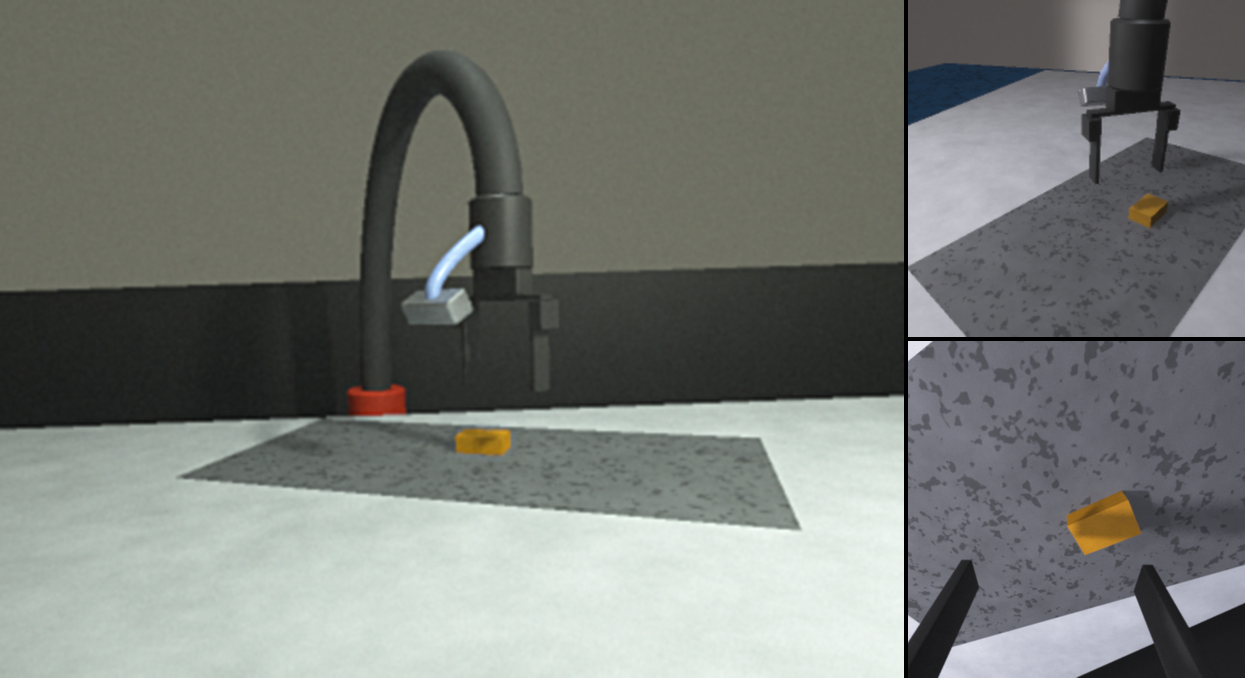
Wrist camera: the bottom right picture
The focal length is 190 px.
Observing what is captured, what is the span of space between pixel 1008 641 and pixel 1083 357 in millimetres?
347

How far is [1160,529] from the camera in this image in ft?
0.610

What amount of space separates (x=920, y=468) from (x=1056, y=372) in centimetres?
13.0

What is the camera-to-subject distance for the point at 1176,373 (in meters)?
0.127

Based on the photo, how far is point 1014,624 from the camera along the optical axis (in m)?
0.247

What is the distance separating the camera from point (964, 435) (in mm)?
133

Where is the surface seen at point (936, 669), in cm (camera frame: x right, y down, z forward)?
(-5.4, 6.2, 6.6)

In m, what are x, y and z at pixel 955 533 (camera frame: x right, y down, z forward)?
(-0.121, 0.023, 0.173)

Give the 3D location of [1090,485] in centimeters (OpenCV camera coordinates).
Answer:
(1.1, -2.0, 16.0)

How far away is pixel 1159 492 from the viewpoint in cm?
16.7

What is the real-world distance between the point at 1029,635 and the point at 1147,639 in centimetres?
16.8

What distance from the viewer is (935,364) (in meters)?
0.112

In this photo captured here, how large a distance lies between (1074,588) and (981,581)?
0.356 ft

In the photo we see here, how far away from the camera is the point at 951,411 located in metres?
0.125

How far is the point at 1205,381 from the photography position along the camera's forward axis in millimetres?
131

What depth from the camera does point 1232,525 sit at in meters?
0.188

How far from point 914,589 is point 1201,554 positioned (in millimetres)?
327
